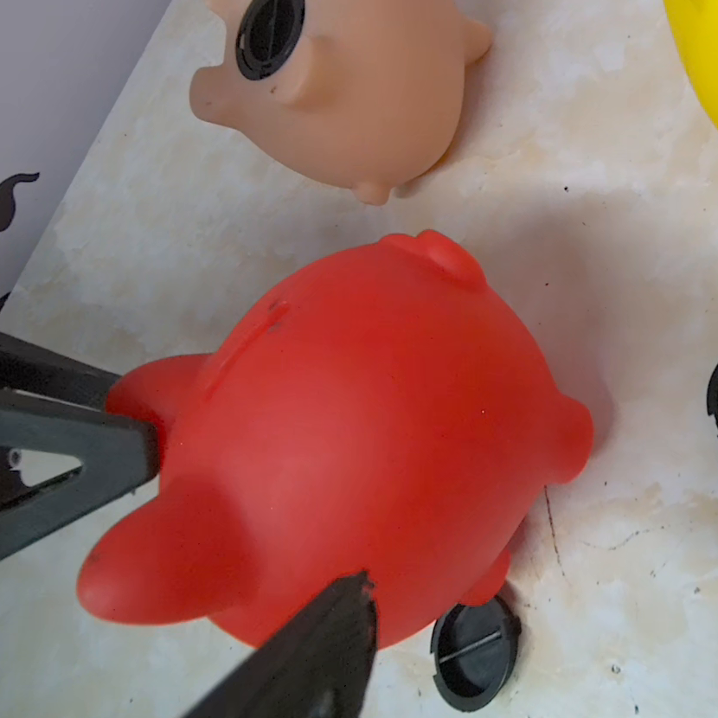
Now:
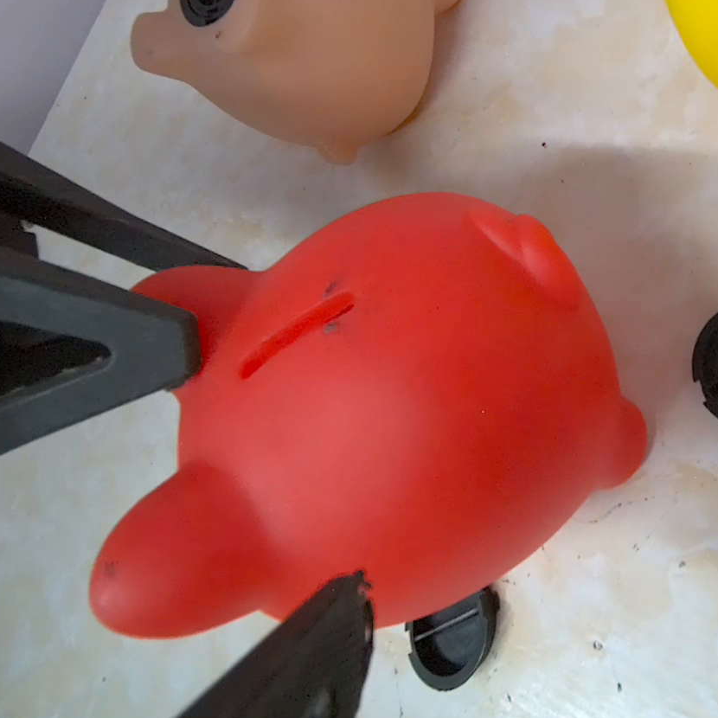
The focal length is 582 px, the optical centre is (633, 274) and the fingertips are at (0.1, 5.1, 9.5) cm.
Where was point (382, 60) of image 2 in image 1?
[416, 110]
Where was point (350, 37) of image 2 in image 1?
[390, 90]
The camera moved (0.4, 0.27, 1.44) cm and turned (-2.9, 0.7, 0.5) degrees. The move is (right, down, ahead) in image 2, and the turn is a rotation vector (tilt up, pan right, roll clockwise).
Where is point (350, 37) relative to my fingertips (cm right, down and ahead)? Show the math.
In image 1: (390, 90)
Lens distortion: small
Without the rotation = (390, 90) rotated by (2.9, -0.7, -0.5) degrees = (375, 58)
Disparity in x = 375 - 350 = 25 px
Pixels from centre = 375 - 633 = -258 px
Depth = (focal length * move right - pixels from centre * move ahead) / disparity = (582 * 0.4 - (-258) * 1.44) / 25 = (232.8 - (-371.52)) / 25 = 604.32 / 25 = 24.2 cm
Right of the camera ~ -11.7 cm
Down from the camera ~ -9.2 cm
From the fingertips = (right, down, depth) - fingertips = (-11.7, -9.2, 24.2) - (0.1, 5.1, 9.5) = (-11.8, -14.3, 14.7) cm
Would the fingertips close on that exact spot? no
